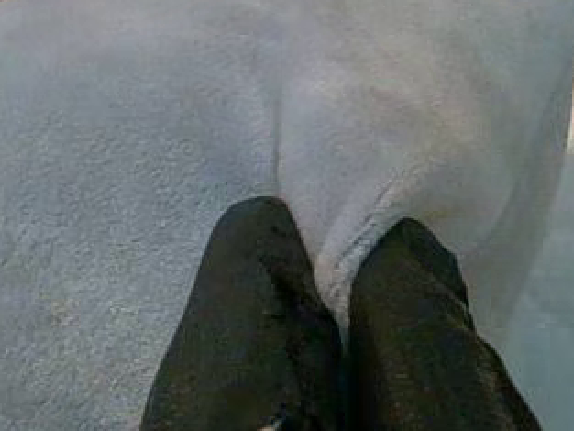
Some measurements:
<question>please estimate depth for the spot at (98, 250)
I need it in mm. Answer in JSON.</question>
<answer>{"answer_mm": 104}</answer>
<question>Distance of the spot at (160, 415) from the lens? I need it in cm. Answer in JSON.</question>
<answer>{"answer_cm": 6.5}</answer>
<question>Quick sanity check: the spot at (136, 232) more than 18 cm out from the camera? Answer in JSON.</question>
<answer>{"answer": false}</answer>
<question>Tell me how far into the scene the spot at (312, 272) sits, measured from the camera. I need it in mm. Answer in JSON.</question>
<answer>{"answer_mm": 79}</answer>
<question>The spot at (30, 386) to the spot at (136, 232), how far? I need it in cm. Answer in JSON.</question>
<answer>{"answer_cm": 2.5}</answer>
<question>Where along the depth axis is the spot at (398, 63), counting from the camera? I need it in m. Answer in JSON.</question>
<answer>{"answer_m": 0.125}</answer>
